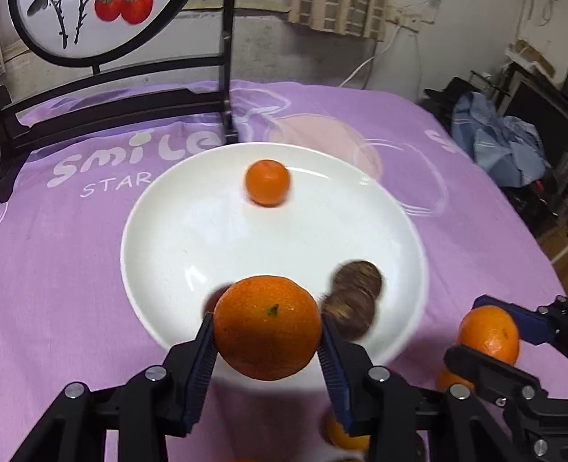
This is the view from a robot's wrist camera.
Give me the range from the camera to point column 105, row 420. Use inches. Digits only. 2.2
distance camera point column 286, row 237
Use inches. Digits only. 10.0
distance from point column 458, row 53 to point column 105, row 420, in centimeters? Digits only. 157.5
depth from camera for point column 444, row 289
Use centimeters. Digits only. 24.7
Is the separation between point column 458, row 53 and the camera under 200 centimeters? Yes.
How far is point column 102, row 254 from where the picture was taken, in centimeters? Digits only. 21.2
